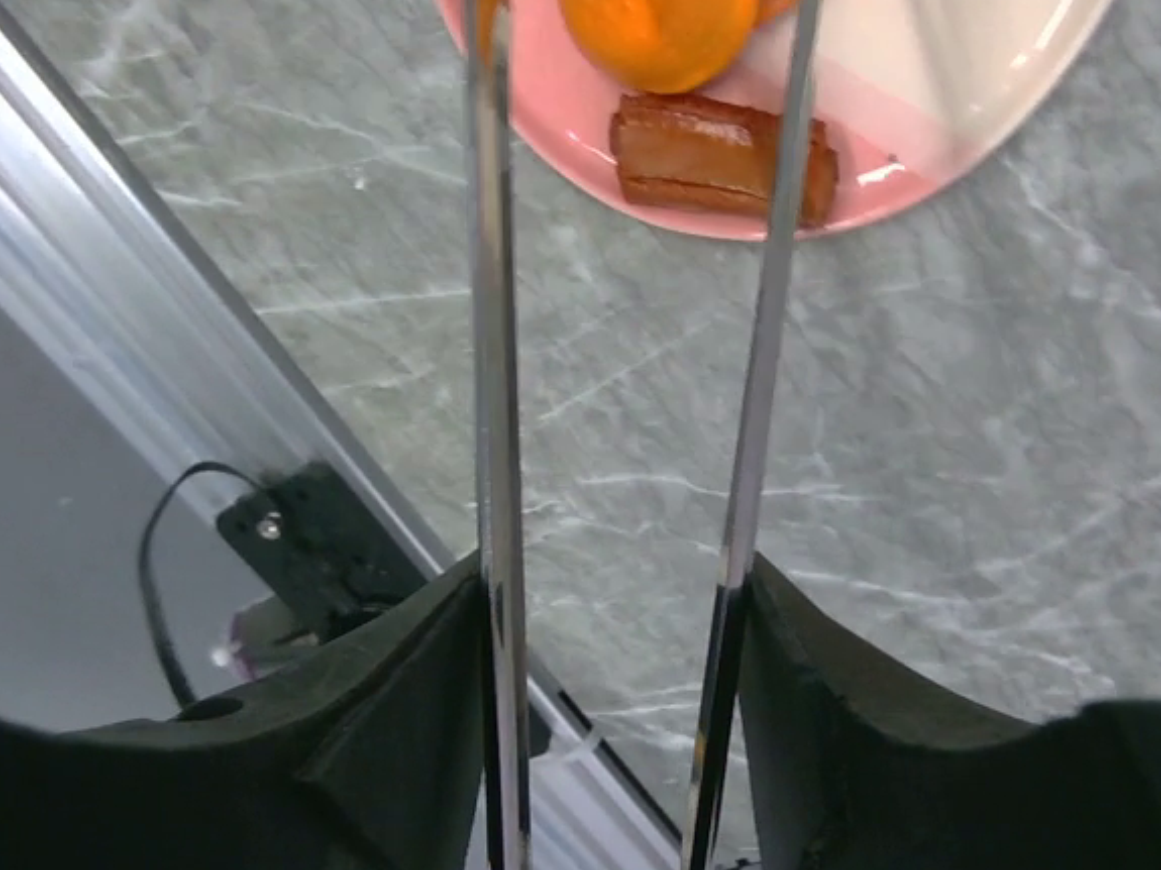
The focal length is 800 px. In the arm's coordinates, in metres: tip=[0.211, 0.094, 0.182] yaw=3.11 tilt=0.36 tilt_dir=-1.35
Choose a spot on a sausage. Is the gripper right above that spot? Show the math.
Sausage: at (699, 154)
Spot straight below the gripper: (678, 280)
Offset right in the image ≈ 0.006 m
Offset up in the image ≈ 0.048 m
Image right, in the arm's axes = (cos(yaw), sin(yaw)) = (cos(3.11), sin(3.11)) = (-1.000, 0.032)
Image up, in the arm's axes = (-sin(yaw), cos(yaw)) = (-0.032, -1.000)
Move = offset right × image right + offset up × image up = 0.006 × (-1.000, 0.032) + 0.048 × (-0.032, -1.000) = (-0.008, -0.048) m
Goal = tip + move = (0.211, 0.094) + (-0.008, -0.048) = (0.203, 0.046) m
Length of the move = √((-0.008)² + (-0.048)²) = 0.049 m
Lined up (within 0.02 m)? 0.049 ≥ 0.02, so no
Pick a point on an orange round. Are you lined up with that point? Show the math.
Orange round: at (663, 39)
Spot straight below the gripper: (678, 280)
Offset right in the image ≈ -0.004 m
Offset up in the image ≈ 0.082 m
Image right, in the arm's axes = (cos(yaw), sin(yaw)) = (cos(3.11), sin(3.11)) = (-1.000, 0.032)
Image up, in the arm's axes = (-sin(yaw), cos(yaw)) = (-0.032, -1.000)
Move = offset right × image right + offset up × image up = -0.004 × (-1.000, 0.032) + 0.082 × (-0.032, -1.000) = (0.001, -0.082) m
Goal = tip + move = (0.211, 0.094) + (0.001, -0.082) = (0.212, 0.012) m
Length of the move = √(0.001² + (-0.082)²) = 0.082 m
Lined up (within 0.02 m)? 0.082 ≥ 0.02, so no
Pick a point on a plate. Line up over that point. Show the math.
Plate: at (927, 69)
Spot straight below the gripper: (678, 280)
Offset right in the image ≈ 0.077 m
Offset up in the image ≈ 0.072 m
Image right, in the arm's axes = (cos(yaw), sin(yaw)) = (cos(3.11), sin(3.11)) = (-1.000, 0.032)
Image up, in the arm's axes = (-sin(yaw), cos(yaw)) = (-0.032, -1.000)
Move = offset right × image right + offset up × image up = 0.077 × (-1.000, 0.032) + 0.072 × (-0.032, -1.000) = (-0.079, -0.070) m
Goal = tip + move = (0.211, 0.094) + (-0.079, -0.070) = (0.132, 0.024) m
Length of the move = √((-0.079)² + (-0.070)²) = 0.106 m
Lined up already (within 0.02 m)? 0.106 ≥ 0.02, so no
